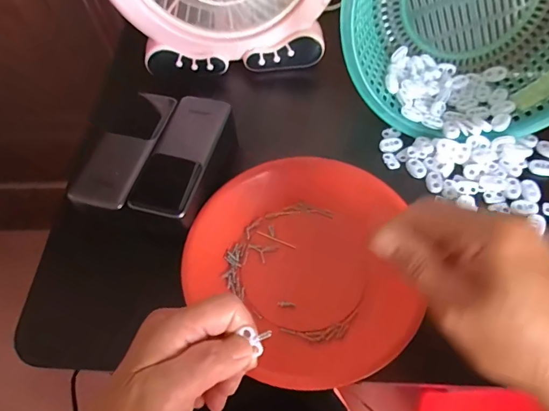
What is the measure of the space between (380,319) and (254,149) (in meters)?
0.321

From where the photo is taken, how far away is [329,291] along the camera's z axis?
14.06 inches

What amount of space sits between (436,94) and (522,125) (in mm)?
87

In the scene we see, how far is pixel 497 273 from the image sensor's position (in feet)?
0.663

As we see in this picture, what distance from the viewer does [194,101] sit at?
416 mm

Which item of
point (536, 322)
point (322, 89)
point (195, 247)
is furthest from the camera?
point (322, 89)

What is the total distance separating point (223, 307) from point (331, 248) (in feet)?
0.508

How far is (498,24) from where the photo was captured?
1.400 ft

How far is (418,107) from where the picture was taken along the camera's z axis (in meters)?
0.423

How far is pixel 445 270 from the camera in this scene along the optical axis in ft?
0.730

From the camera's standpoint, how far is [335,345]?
327mm

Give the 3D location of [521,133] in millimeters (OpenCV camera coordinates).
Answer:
(236, -69, 404)

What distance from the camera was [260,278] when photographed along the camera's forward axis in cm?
36.2

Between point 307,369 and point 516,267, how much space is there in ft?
0.556

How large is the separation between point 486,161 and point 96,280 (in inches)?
15.60

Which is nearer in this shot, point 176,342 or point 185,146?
point 176,342

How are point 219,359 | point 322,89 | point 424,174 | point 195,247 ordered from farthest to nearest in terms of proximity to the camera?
point 322,89 → point 424,174 → point 195,247 → point 219,359

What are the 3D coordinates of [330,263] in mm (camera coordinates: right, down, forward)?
(49, 51, 370)

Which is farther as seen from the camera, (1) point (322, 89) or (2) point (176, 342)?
(1) point (322, 89)

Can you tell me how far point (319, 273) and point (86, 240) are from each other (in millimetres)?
220

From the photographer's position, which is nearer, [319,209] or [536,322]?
[536,322]

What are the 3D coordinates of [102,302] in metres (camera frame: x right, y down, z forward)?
(-0.173, 0.098, 0.426)

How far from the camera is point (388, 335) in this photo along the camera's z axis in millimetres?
321
